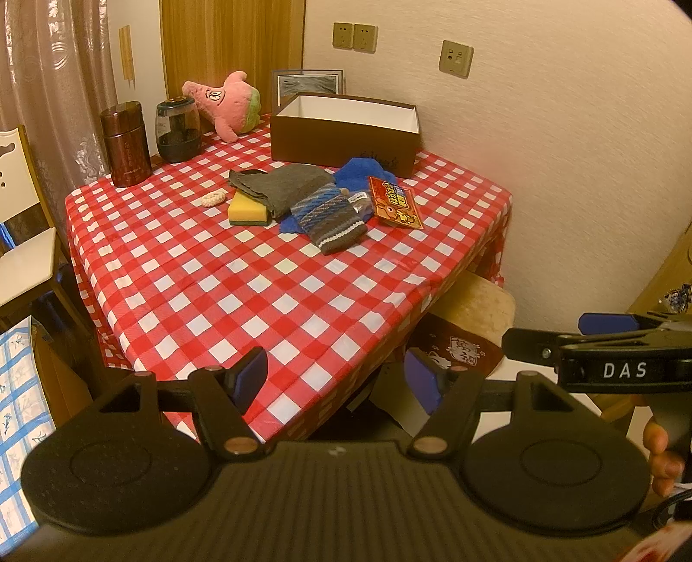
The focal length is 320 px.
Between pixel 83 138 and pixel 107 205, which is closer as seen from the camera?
pixel 107 205

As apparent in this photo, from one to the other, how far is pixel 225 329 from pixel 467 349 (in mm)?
557

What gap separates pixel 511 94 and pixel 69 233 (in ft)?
3.538

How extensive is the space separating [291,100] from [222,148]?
0.226m

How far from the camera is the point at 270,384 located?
13.65 inches

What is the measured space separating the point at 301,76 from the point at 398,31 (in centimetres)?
32.4

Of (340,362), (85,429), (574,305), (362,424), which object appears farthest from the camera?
(362,424)

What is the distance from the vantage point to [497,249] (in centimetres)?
80.3

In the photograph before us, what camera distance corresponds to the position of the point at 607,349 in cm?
10.4

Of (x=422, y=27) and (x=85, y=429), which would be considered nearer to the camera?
(x=85, y=429)

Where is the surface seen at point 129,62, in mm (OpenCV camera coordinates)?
(-727, -751, 765)

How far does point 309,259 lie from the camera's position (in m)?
0.506

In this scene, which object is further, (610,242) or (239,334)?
(610,242)

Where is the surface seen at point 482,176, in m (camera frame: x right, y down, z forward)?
(0.387, -0.265, 0.767)

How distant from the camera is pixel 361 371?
0.417 metres

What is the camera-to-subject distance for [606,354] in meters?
0.103

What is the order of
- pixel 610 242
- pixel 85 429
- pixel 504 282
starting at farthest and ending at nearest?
pixel 504 282, pixel 610 242, pixel 85 429

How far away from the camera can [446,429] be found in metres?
0.065

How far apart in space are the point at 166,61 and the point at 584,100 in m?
1.015

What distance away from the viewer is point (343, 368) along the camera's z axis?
0.371 metres

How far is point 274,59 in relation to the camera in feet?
2.843

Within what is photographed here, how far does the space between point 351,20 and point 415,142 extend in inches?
20.01

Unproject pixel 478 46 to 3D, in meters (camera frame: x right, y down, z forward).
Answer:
(0.341, -0.552, 0.572)
